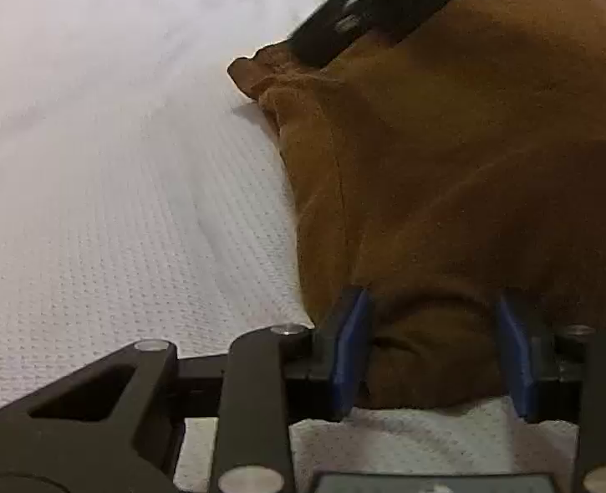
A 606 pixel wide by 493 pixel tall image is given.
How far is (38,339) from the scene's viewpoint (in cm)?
18.0

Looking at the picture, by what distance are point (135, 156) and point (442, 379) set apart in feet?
0.605

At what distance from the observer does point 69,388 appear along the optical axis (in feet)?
0.303

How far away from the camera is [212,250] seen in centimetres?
21.3

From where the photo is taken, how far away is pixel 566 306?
0.510 ft

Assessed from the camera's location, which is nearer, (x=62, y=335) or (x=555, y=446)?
(x=555, y=446)

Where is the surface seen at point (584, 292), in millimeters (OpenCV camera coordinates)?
(74, 14, 155)

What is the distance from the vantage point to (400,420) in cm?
15.0

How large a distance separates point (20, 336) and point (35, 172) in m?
0.114

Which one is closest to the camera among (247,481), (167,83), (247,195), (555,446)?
(247,481)

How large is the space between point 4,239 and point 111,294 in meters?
0.065

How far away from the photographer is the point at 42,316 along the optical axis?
0.188 metres

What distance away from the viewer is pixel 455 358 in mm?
148

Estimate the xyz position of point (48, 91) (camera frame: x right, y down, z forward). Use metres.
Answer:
(-0.163, -0.089, 0.360)

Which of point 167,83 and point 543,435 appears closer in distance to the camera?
point 543,435

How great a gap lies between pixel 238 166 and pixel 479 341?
145 millimetres

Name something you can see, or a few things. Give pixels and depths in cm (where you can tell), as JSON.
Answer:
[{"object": "brown garment", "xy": [557, 154]}, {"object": "white bed", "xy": [29, 154], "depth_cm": 28.7}]

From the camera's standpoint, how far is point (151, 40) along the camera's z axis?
43.5cm
